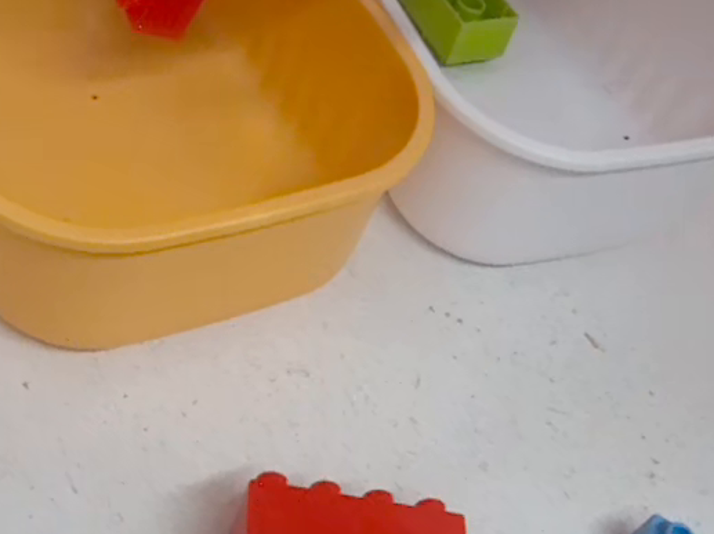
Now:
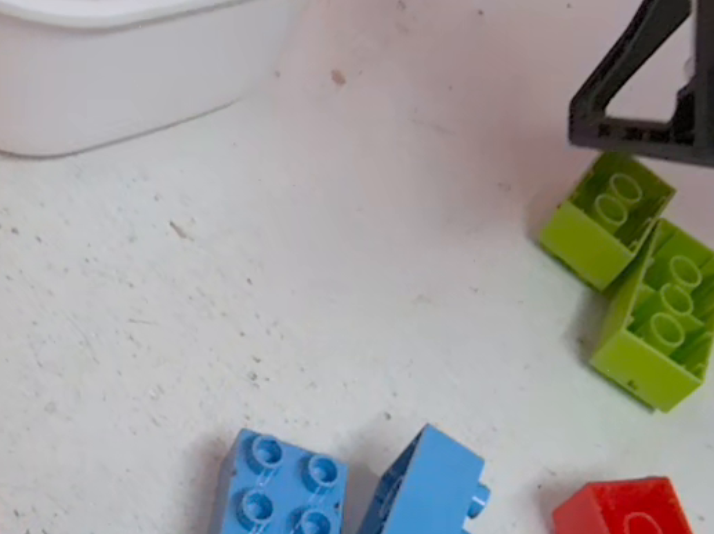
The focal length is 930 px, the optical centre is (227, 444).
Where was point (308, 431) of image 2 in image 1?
[702, 530]
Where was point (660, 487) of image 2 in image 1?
out of view
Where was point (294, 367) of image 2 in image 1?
[689, 474]
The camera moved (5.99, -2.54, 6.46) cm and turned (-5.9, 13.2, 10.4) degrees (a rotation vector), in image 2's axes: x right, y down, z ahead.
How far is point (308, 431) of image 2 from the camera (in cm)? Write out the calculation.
In image 1: (702, 530)
Lens distortion: small
With the camera's turn undone = (702, 530) rotated by (5.9, -13.2, -10.4) degrees = (456, 370)
Shift in x = 456 - 308 = 148 px
Pixels from centre = 456 - 227 = 229 px
Depth = (focal length * move right - pixels from centre * move ahead) / shift = (930 * 5.99 - 229 * 6.46) / 148 = (5570.7 - 1479.34) / 148 = 4091.36 / 148 = 27.6 cm
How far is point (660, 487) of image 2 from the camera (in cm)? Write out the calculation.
In image 1: out of view, so can't triangulate
Estimated depth ~ 28.3 cm
